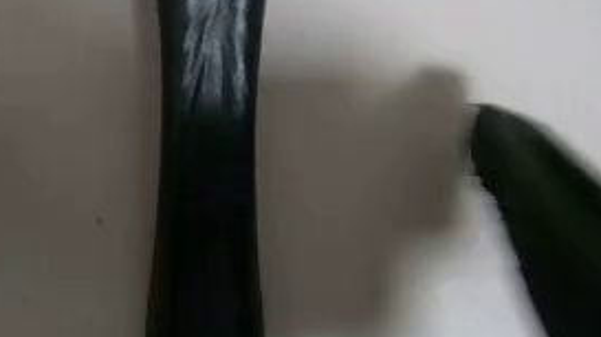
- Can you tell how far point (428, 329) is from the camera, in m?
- 0.159 metres
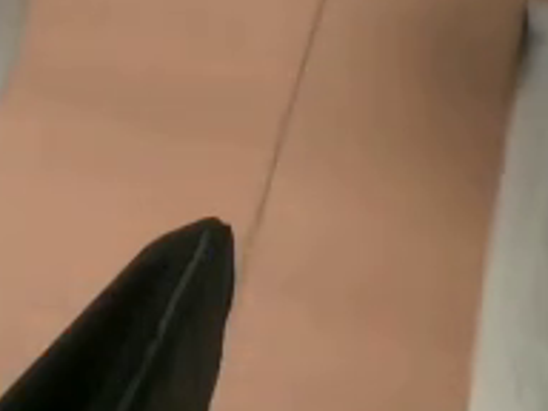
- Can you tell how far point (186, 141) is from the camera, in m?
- 0.319 metres
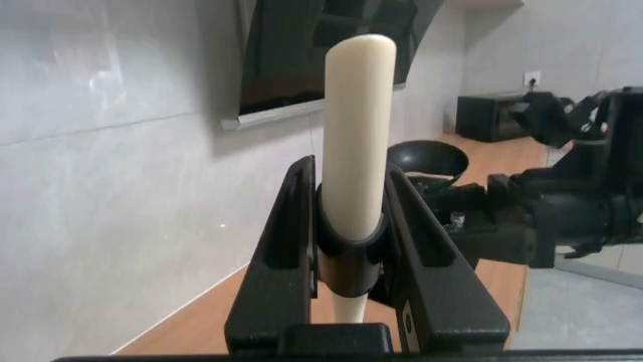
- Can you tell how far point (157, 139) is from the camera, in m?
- 0.577 metres
